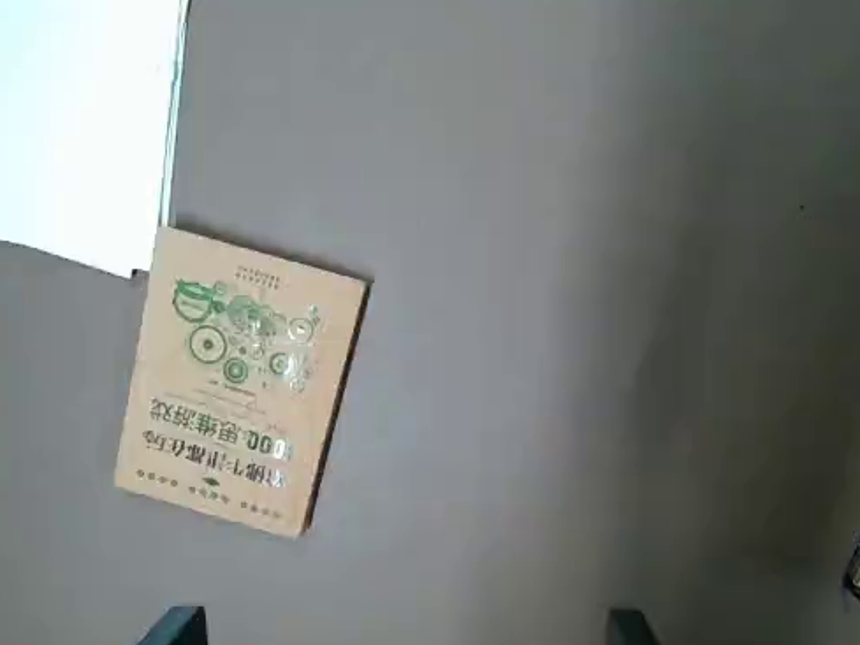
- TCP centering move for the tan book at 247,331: 0.162 meters left, then 0.054 meters up
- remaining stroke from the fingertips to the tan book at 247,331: 0.404 meters
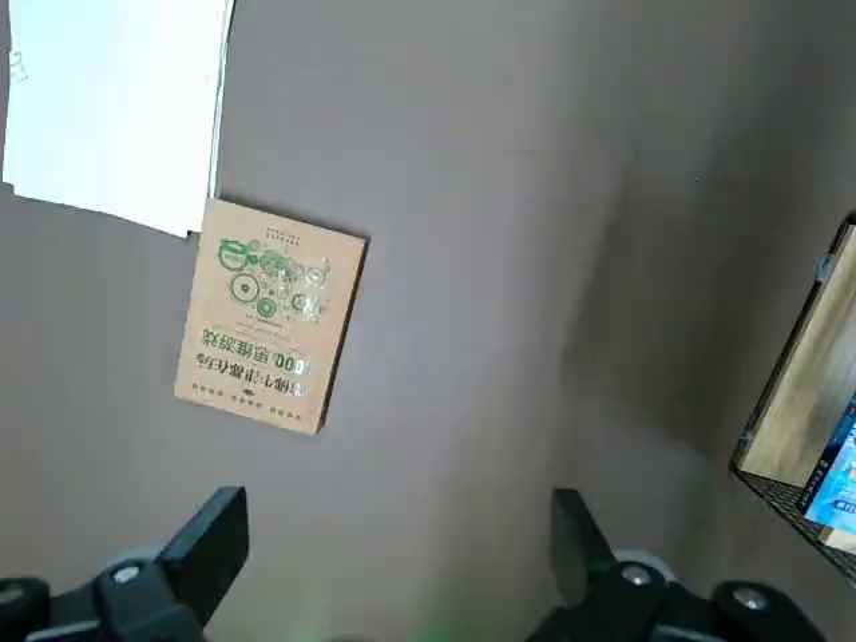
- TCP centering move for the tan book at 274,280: 0.165 meters left, then 0.051 meters up
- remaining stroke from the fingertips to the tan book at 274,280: 0.405 meters
